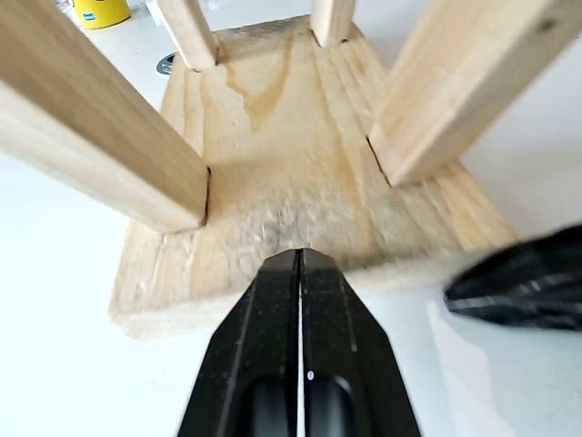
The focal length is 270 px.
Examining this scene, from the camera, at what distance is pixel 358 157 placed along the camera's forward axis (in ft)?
0.424

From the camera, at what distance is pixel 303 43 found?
204 millimetres

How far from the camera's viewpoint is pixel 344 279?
7.1cm

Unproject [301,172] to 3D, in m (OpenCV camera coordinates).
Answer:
(0.002, -0.031, 0.129)

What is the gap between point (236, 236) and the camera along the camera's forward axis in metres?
0.112

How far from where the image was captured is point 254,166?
13.5 centimetres

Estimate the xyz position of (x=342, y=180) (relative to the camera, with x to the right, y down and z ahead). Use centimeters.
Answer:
(2.0, -2.6, 12.2)

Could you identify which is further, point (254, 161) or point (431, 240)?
point (254, 161)

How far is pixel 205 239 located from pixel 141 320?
3.8 cm

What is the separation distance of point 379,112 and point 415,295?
83mm

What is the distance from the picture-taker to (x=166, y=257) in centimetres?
11.1

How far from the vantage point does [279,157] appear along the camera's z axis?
0.448 ft

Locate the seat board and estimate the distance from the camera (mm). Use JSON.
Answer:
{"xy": [273, 174], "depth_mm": 130}

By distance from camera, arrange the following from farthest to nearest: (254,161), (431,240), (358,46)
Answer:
(358,46) > (254,161) > (431,240)

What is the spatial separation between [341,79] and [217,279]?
5.61 inches

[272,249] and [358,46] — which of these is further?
[358,46]

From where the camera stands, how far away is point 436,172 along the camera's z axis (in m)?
0.111

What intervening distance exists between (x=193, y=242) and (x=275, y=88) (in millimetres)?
117
